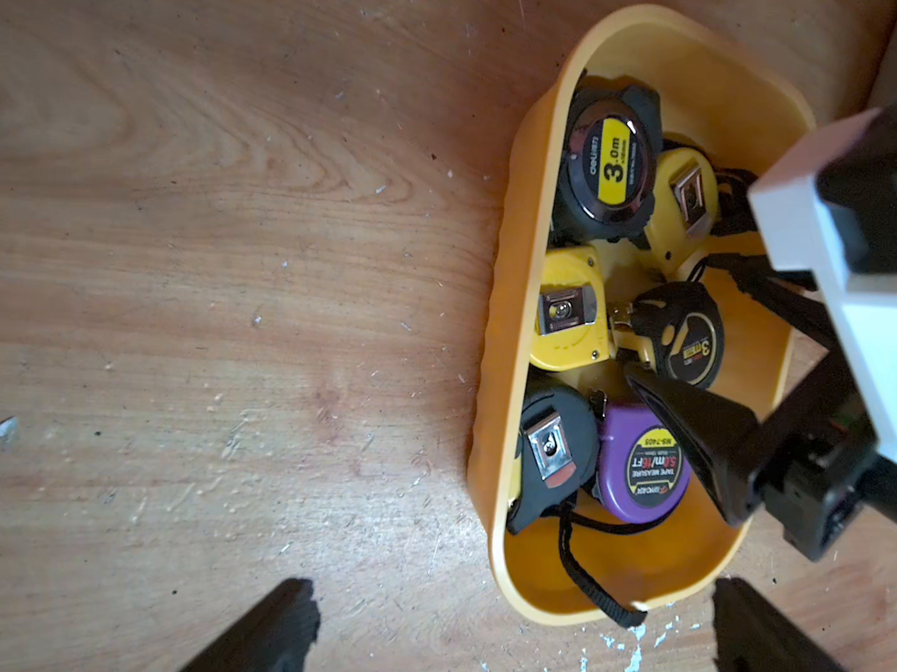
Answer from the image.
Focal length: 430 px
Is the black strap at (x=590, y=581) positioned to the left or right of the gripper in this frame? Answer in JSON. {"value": "right"}
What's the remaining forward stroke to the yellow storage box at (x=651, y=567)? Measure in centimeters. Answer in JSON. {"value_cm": 10.2}
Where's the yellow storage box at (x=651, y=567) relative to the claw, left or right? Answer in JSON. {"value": "right"}
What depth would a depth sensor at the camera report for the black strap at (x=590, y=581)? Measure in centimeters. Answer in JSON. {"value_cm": 20.6}
